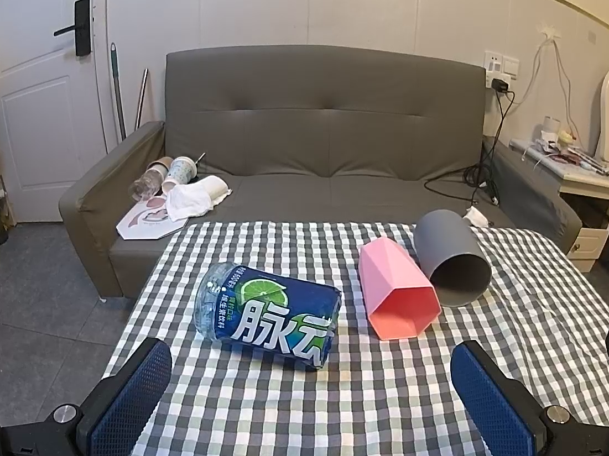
[request] If the two objects switched spots, which would shift left in the camera's view, the nightstand at pixel (592,194) or the blue drink bottle at pixel (241,304)?
Options: the nightstand | the blue drink bottle
[reply] the nightstand
[request] Suppose the nightstand at pixel (592,194) leans over sideways onto the blue drink bottle at pixel (241,304). Which side of the nightstand at pixel (592,194) should be propped, left or right, camera's view?
Options: left | right
[reply] left
[request] If you index the photo as a matrix with rows counted from the top, does the blue drink bottle at pixel (241,304) sit in an earlier row than the nightstand at pixel (592,194)?
Options: no | yes
[reply] no
[request] In a top-bottom mirrored copy of this photo, which side shows the grey round cup at pixel (441,257), left or right?
Options: right | left
[reply] right
